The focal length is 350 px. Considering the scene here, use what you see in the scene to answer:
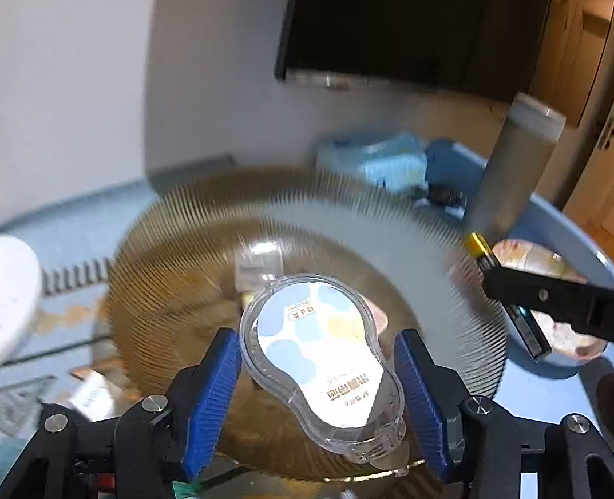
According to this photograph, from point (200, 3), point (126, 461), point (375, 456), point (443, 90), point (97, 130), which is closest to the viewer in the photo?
point (126, 461)

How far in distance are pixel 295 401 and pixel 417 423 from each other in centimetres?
4.1

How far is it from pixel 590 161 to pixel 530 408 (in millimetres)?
1551

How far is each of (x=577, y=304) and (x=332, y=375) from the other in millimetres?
99

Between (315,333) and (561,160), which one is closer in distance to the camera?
(315,333)

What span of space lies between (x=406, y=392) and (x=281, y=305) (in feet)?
0.174

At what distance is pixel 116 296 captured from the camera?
0.183 metres

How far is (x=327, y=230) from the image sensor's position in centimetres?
34.9

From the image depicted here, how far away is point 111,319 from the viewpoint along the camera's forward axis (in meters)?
0.166

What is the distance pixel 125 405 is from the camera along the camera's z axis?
0.598ft

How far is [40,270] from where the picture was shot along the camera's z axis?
0.804 ft

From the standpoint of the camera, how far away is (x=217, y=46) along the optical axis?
0.301 meters

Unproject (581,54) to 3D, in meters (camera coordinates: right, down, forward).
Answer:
(0.599, -0.427, 0.505)

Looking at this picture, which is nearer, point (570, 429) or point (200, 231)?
point (570, 429)

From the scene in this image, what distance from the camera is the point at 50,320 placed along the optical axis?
0.224 m

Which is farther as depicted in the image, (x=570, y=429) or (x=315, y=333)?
(x=315, y=333)

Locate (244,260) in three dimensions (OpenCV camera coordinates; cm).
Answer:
(-5.0, 0.8, 27.9)

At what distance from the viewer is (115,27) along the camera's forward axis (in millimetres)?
233

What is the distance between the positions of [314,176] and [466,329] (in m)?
0.192

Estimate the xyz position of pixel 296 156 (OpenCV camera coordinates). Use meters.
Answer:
(-0.014, -0.122, 0.453)

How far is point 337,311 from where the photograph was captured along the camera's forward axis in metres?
0.125

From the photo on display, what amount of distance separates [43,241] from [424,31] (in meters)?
0.438

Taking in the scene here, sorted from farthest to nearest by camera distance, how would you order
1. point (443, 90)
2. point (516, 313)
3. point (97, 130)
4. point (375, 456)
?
point (443, 90) > point (97, 130) > point (516, 313) > point (375, 456)
